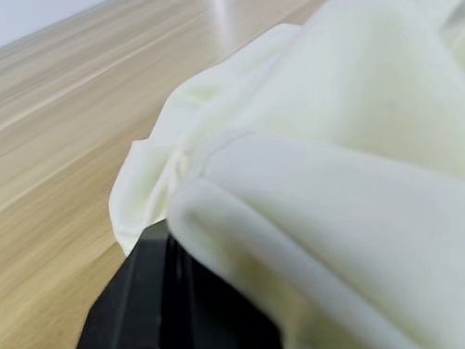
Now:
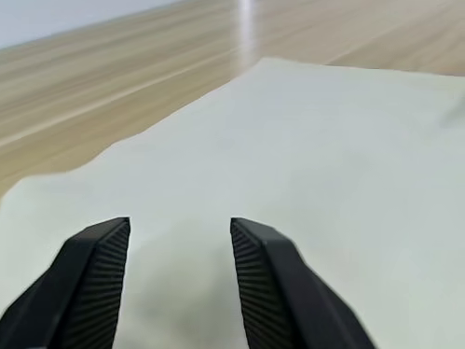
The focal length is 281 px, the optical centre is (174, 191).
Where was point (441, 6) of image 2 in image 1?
out of view
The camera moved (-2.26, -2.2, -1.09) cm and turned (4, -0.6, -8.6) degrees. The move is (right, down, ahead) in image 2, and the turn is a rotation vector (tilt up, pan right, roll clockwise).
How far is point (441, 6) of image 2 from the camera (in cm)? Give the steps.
Match in image 1: out of view, so can't triangulate
Depth ≈ 39.3 cm
